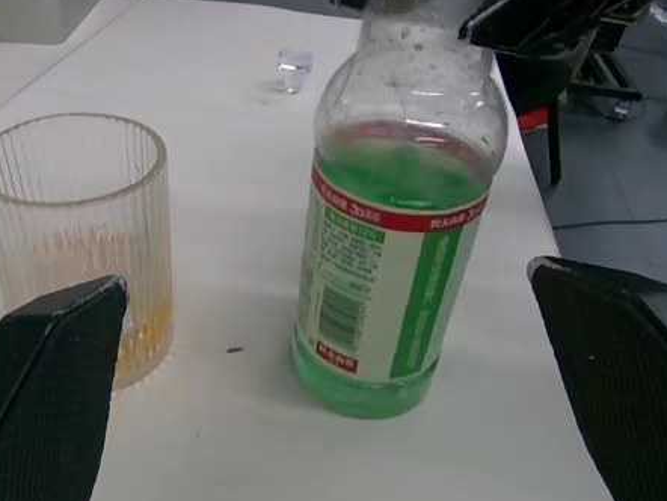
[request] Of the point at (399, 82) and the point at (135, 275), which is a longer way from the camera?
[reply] point at (135, 275)
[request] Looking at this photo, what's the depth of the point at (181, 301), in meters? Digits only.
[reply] 0.285
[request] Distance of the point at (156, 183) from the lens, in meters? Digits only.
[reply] 0.205
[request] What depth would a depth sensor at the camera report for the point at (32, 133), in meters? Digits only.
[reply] 0.220
